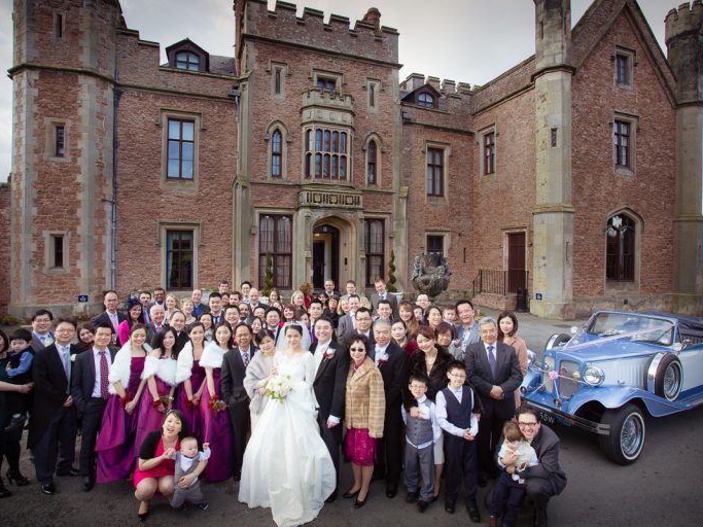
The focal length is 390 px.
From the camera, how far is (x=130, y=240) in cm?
1410

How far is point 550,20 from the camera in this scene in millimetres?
15034

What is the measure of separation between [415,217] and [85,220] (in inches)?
518

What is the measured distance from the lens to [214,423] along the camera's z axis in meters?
4.27

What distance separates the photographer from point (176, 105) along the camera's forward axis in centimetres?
1464

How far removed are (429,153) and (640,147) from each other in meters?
8.95

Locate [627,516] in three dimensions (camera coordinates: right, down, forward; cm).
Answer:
(270, 248, 387)

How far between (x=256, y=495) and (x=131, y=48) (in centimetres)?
1605

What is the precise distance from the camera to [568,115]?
15147 mm

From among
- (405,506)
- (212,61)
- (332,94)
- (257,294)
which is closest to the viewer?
(405,506)

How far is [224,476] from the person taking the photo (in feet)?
14.4

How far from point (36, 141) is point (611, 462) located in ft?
55.6

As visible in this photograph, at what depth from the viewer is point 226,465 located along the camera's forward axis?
4382 millimetres

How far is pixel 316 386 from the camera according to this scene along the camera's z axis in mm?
4163

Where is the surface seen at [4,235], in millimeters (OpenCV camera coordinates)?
(-11756, -956, 12822)

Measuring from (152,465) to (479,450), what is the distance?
3.52m

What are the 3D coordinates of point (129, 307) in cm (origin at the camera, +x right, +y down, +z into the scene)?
(-372, 73, 637)

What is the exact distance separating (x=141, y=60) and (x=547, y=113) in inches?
610

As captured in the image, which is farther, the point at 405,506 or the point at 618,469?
the point at 618,469

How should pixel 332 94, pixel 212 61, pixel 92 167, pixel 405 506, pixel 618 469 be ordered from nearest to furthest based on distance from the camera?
pixel 405 506, pixel 618 469, pixel 92 167, pixel 332 94, pixel 212 61

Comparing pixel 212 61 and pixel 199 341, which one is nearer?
pixel 199 341

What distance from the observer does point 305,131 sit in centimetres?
1551

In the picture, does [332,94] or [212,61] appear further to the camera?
[212,61]
